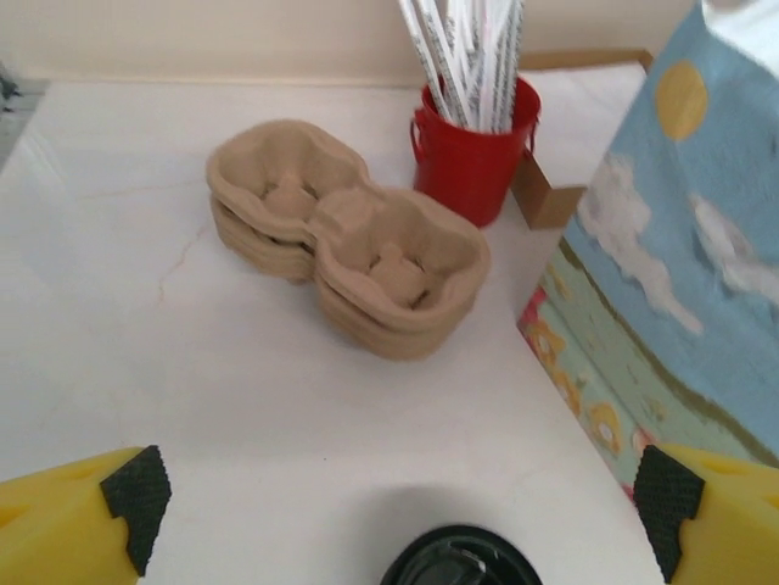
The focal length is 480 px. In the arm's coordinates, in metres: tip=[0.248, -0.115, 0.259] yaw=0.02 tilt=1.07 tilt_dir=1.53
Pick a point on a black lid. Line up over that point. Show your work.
Black lid: pixel (453, 555)
Where the gripper would land: (359, 578)
Gap right in the picture ≈ 0.051 m
Gap up in the picture ≈ 0.008 m
Picture right, in the arm's axes = (cos(yaw), sin(yaw)) = (cos(0.02), sin(0.02)) = (1.000, 0.020)
Picture up, in the arm's axes = (-sin(yaw), cos(yaw)) = (-0.020, 1.000)
Move = gap right × picture right + gap up × picture up = 0.051 × (1.000, 0.020) + 0.008 × (-0.020, 1.000) = (0.051, 0.009) m
New position = tip + move = (0.248, -0.115) + (0.051, 0.009) = (0.299, -0.106) m
Distance to move = √(0.051² + 0.009²) = 0.052 m
Lined up already (within 0.02 m)? 0.052 ≥ 0.02, so no
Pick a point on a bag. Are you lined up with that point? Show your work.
Bag: pixel (650, 319)
Where the gripper would land: (359, 578)
Gap right in the picture ≈ 0.138 m
Gap up in the picture ≈ 0.100 m
Picture right, in the arm's axes = (cos(yaw), sin(yaw)) = (cos(0.02), sin(0.02)) = (1.000, 0.020)
Picture up, in the arm's axes = (-sin(yaw), cos(yaw)) = (-0.020, 1.000)
Move = gap right × picture right + gap up × picture up = 0.138 × (1.000, 0.020) + 0.100 × (-0.020, 1.000) = (0.136, 0.103) m
New position = tip + move = (0.248, -0.115) + (0.136, 0.103) = (0.384, -0.012) m
Distance to move = √(0.136² + 0.103²) = 0.171 m
Lined up (within 0.02 m)? 0.171 ≥ 0.02, so no
